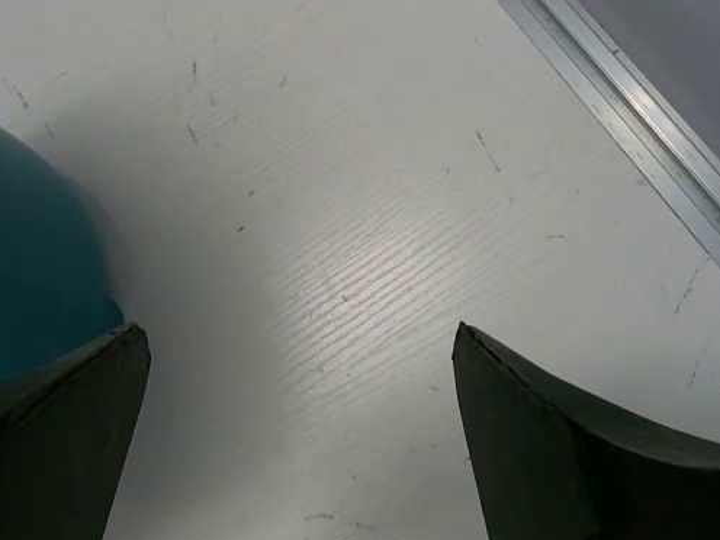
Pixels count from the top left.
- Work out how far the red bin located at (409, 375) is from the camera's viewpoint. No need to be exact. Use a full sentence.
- I don't see the red bin anywhere in the frame.
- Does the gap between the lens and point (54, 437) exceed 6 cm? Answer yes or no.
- yes
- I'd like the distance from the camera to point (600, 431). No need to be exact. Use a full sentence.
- Point (600, 431) appears at a camera distance of 8 cm.
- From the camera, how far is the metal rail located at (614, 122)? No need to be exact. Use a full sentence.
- In this image, the depth of the metal rail located at (614, 122) is roughly 30 cm.
